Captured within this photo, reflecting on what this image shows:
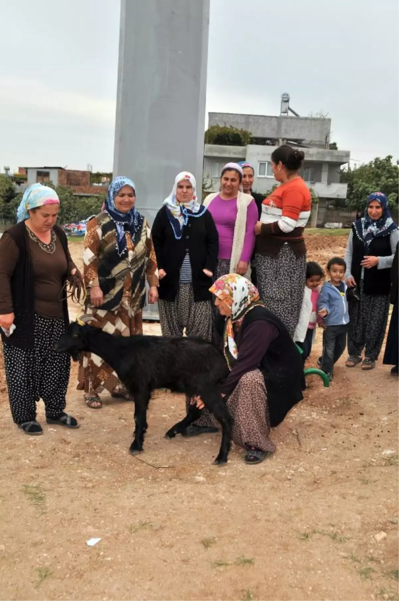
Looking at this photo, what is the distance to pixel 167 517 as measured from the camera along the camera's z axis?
10.4 ft

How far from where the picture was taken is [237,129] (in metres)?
44.0

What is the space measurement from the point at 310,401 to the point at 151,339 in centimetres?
201

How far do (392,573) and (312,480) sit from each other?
1.12 metres

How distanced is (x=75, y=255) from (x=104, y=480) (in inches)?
641

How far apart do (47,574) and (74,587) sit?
0.56ft

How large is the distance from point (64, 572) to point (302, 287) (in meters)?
3.13

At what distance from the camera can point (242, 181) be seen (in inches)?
210

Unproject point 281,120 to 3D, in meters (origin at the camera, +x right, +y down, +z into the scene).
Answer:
(6.43, -14.08, 44.78)

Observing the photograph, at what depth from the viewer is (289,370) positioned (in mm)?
4125

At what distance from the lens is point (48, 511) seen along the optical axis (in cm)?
322

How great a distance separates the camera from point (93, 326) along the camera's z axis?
4.27m

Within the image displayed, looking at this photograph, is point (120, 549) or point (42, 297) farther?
point (42, 297)

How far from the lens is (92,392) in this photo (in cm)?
513

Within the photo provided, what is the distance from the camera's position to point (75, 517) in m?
3.17

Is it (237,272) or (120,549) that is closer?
(120,549)

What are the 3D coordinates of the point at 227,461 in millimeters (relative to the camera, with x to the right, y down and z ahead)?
(197, 1131, 4004)

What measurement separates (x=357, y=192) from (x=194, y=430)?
36.6 metres

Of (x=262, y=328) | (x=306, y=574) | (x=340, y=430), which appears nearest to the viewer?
(x=306, y=574)

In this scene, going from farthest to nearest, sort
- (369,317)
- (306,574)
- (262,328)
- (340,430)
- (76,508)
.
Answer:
(369,317) > (340,430) > (262,328) > (76,508) > (306,574)

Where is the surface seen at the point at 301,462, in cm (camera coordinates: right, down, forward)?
(72, 114, 403)

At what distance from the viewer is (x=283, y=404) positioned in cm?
412

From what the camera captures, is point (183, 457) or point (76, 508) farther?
point (183, 457)
